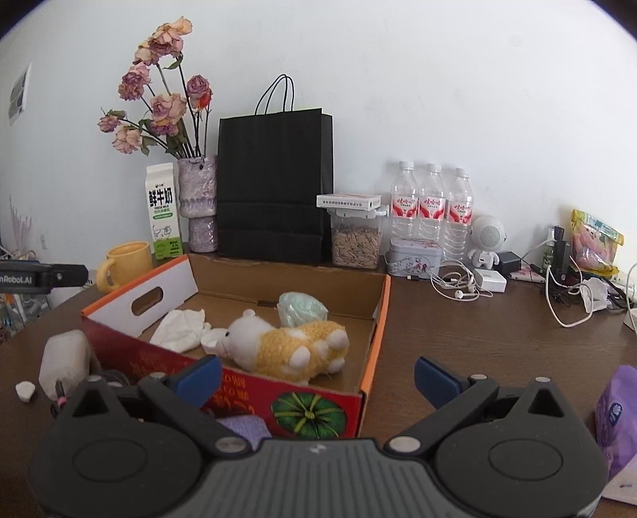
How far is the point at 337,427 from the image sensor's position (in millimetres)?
203

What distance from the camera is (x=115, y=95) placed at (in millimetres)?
690

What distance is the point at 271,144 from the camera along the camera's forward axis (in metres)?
0.561

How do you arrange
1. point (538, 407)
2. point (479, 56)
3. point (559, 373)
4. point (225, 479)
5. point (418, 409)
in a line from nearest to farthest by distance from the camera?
point (225, 479) → point (538, 407) → point (418, 409) → point (559, 373) → point (479, 56)

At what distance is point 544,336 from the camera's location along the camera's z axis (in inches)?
14.09

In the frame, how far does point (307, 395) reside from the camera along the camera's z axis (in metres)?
0.195

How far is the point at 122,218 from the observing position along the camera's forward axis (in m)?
0.874

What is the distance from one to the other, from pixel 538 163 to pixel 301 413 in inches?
28.54

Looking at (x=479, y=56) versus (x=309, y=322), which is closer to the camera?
(x=309, y=322)

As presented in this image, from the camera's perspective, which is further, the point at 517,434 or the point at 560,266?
the point at 560,266

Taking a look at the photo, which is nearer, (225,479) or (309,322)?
(225,479)

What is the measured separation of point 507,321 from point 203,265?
0.501 meters

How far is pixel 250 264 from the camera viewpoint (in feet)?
1.411

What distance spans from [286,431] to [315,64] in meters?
0.725

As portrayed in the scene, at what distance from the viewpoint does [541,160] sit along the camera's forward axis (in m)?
0.506

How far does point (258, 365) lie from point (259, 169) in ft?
1.530

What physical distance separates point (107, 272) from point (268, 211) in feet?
1.159

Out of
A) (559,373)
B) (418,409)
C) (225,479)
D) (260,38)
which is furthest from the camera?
(260,38)

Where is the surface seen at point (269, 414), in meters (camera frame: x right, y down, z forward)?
(-0.039, 0.100, 0.217)

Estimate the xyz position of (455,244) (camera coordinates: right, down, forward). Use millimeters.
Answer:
(299, -96, 600)

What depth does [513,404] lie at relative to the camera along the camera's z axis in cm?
7.3

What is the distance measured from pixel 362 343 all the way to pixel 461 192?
16.67 inches

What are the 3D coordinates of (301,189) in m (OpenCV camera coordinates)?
(-0.035, -0.198, 0.573)
